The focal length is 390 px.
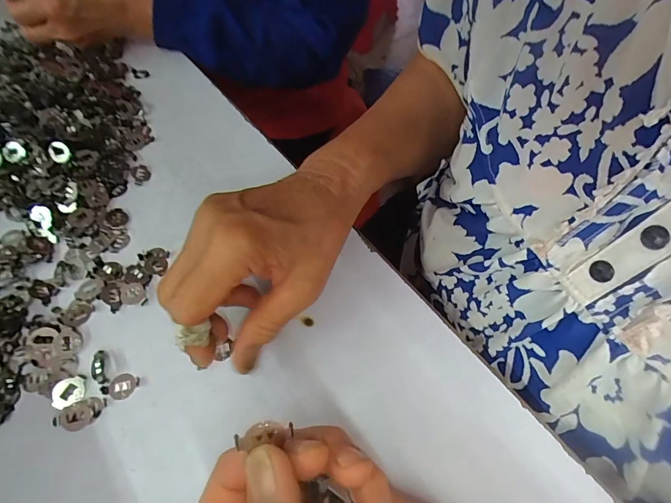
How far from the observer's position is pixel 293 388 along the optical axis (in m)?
0.24

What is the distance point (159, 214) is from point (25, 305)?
0.368ft

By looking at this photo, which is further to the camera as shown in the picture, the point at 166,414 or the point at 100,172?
the point at 100,172

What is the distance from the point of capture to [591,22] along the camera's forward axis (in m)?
0.18

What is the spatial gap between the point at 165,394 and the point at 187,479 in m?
0.05

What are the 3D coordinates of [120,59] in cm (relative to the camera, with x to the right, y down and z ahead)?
(-24.5, -22.0, 44.7)

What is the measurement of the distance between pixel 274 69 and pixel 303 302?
356mm

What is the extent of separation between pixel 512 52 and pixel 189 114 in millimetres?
292

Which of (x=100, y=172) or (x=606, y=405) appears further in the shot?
(x=100, y=172)

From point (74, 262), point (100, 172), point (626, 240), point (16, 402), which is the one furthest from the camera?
point (100, 172)

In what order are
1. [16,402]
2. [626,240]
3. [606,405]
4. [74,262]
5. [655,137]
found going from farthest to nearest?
[74,262], [16,402], [606,405], [626,240], [655,137]

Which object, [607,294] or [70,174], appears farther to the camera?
[70,174]

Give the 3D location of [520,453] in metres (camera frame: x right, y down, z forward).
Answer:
(0.106, 0.115, 0.223)

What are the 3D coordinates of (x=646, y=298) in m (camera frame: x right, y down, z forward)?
(0.148, 0.022, 0.186)

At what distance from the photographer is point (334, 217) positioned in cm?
23.0

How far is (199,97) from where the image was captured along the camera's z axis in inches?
15.57

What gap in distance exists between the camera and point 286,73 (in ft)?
1.59

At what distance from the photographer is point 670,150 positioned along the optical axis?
171 mm

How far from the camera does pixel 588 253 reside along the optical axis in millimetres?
208

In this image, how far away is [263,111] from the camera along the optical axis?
2.063 feet

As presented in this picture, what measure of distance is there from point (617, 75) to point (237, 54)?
14.84 inches

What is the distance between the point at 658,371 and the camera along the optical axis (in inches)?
7.62

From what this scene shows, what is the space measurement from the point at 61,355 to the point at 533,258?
309 mm
